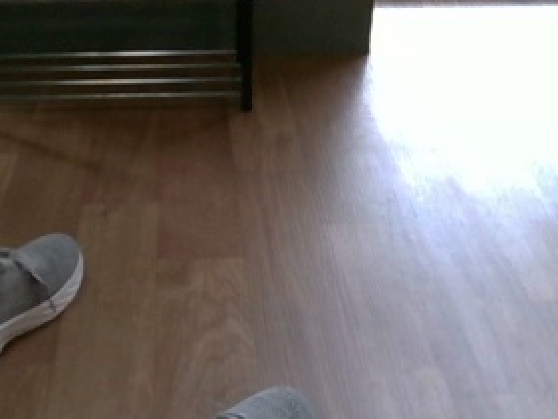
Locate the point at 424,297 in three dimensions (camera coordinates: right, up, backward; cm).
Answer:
(16.1, -9.8, -90.8)

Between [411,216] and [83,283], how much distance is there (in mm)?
426

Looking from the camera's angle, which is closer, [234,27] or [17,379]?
[17,379]

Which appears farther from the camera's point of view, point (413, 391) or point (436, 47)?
point (436, 47)

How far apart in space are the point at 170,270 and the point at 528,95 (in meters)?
0.771

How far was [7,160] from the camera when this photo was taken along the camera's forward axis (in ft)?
3.742

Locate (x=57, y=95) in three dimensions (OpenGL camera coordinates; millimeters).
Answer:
(-372, 191, -1326)

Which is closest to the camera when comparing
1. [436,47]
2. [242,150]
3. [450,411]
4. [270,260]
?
[450,411]

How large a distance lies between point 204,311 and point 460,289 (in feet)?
0.954

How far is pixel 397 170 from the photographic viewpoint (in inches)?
45.49

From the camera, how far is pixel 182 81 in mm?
1388

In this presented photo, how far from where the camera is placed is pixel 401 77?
4.768ft

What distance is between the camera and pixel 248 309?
87.2 centimetres

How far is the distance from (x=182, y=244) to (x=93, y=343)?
7.76 inches

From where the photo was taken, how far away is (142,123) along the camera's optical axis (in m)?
1.263

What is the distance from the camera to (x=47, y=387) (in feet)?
2.498

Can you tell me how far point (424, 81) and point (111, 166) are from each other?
23.61 inches

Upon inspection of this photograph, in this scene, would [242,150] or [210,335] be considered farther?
[242,150]

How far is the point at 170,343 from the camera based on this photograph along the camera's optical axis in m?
0.823

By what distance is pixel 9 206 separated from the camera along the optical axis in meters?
1.030

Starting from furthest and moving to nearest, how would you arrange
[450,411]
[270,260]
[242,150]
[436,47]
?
[436,47]
[242,150]
[270,260]
[450,411]

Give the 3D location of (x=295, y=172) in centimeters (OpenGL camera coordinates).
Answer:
(2.1, 5.2, -114.1)

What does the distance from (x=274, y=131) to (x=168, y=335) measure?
506 millimetres
